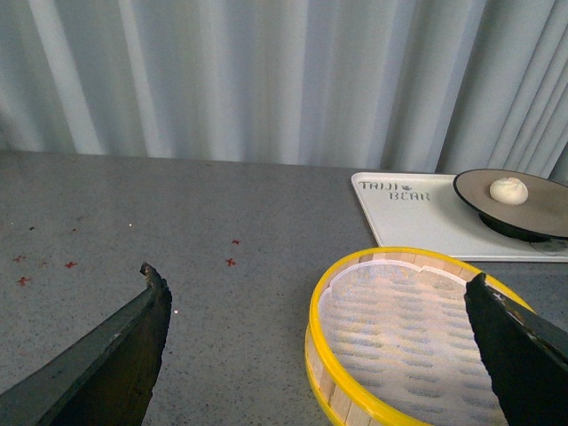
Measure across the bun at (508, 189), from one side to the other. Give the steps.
Actual size ≈ 4.8 cm
Opposite edges: (508, 177), (508, 204)
Size in pixels = 204 − 177 = 27 px
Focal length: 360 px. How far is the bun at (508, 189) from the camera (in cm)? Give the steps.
Depth = focal length × actual size / size in pixels = 360 × 4.8 / 27 = 64.0 cm
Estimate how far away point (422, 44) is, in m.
0.653
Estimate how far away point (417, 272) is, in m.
0.427
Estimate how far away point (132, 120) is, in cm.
74.4
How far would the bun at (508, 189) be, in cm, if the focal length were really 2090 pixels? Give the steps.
Depth = focal length × actual size / size in pixels = 2090 × 4.8 / 27 = 371.6 cm
